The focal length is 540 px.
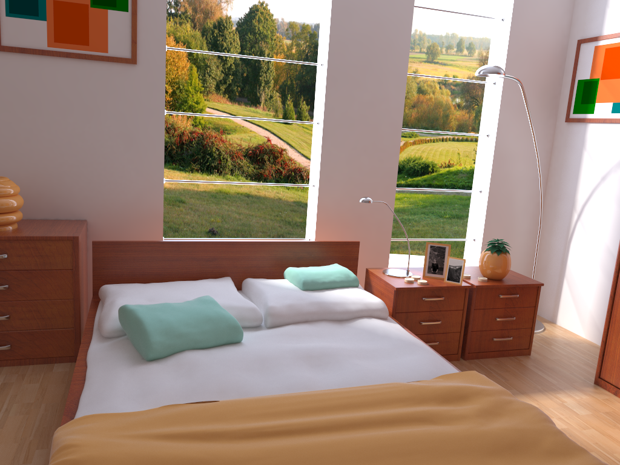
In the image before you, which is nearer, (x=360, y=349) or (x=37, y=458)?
(x=37, y=458)

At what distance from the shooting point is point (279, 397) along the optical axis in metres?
1.69

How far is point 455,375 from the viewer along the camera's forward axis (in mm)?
1943

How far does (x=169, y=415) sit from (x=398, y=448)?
66 centimetres

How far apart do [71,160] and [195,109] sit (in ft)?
7.44

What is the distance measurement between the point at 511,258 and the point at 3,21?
10.9ft

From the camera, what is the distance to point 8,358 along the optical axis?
249 centimetres

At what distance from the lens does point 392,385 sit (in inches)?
71.3

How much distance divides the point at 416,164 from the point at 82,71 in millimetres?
3474

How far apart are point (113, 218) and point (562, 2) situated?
3.07 m

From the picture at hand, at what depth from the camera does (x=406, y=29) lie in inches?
125

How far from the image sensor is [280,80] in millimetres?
5067

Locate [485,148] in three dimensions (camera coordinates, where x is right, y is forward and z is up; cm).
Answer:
(118, 361, 56)

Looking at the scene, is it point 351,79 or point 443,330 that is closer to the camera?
point 443,330

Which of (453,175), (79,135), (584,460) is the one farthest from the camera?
(453,175)

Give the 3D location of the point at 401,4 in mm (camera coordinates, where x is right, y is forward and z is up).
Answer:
(531, 3128, 1328)

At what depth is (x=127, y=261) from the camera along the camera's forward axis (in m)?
2.71

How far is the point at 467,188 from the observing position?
213 inches

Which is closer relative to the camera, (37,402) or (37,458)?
(37,458)

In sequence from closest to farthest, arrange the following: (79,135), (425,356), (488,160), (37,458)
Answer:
1. (37,458)
2. (425,356)
3. (79,135)
4. (488,160)

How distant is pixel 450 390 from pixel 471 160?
3.95 m

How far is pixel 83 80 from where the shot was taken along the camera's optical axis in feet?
8.89

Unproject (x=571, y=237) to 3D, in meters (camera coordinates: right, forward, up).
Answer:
(1.70, 3.49, -0.03)
